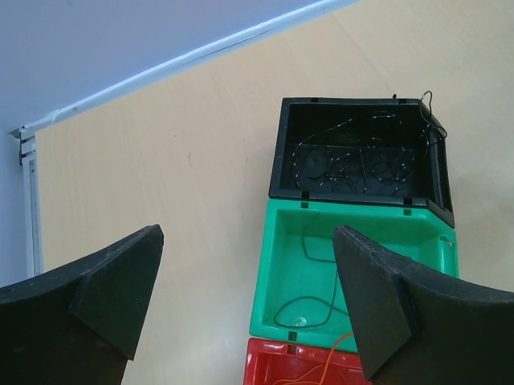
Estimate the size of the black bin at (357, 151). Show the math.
Actual size: about 17.4 cm
Edge pixels: (277, 139), (446, 165)
Apparent size = sqrt((446 - 277)^2 + (165 - 139)^2) = 171 px
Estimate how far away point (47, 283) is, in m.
0.08
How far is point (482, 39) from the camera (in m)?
0.43
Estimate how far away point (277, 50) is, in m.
0.48
